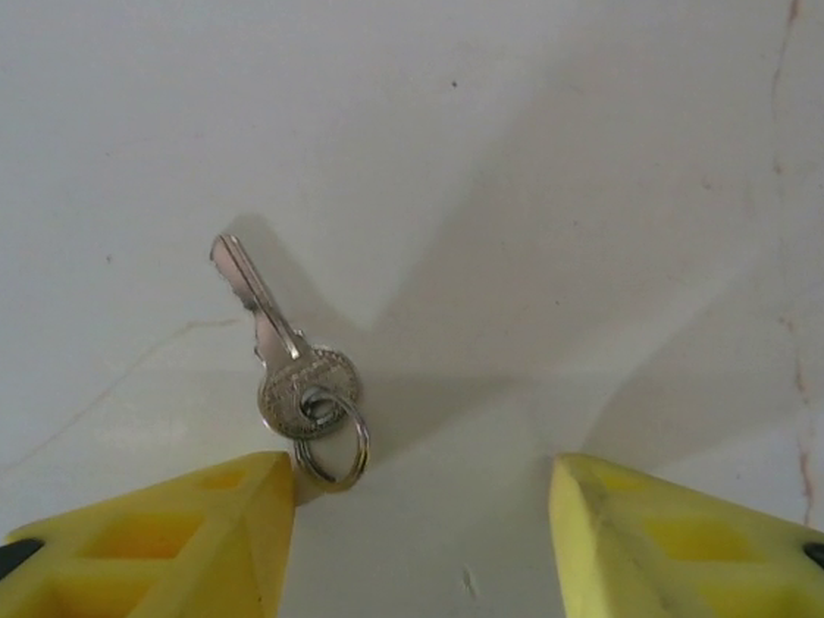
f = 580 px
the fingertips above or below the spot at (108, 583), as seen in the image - above
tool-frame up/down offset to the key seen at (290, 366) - up by 0.7 inches
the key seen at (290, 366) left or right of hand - left
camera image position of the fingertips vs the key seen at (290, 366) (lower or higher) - lower
